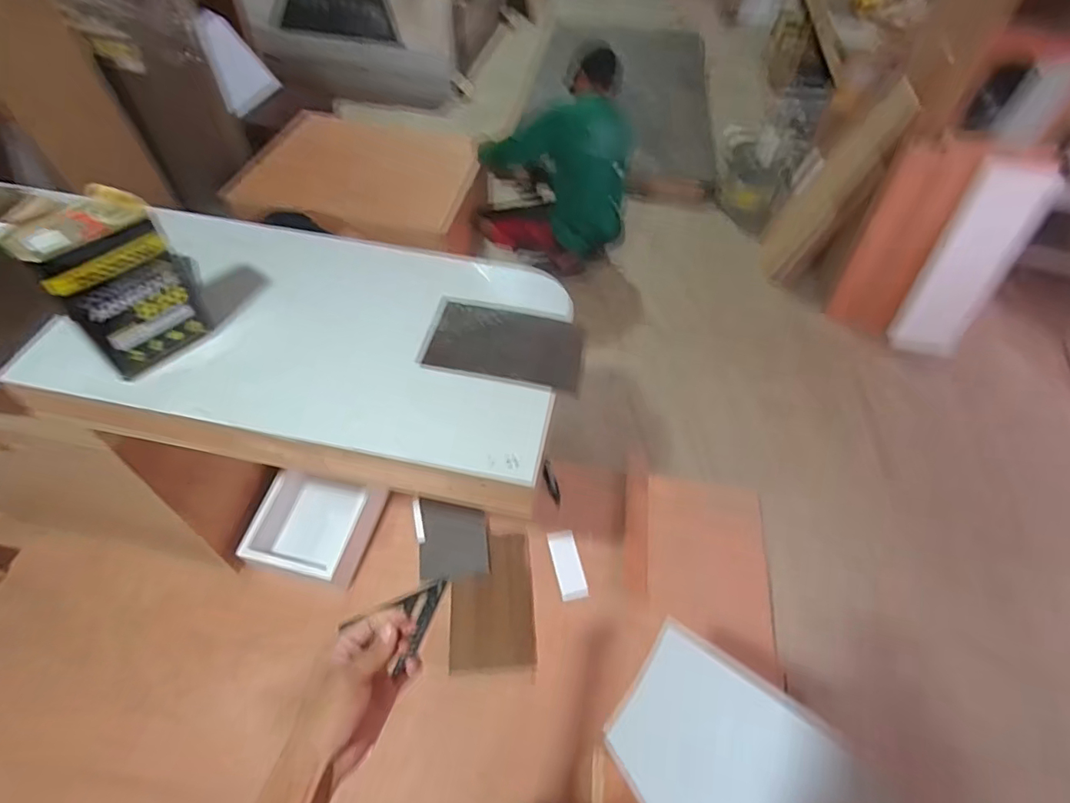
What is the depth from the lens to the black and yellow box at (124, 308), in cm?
84.6
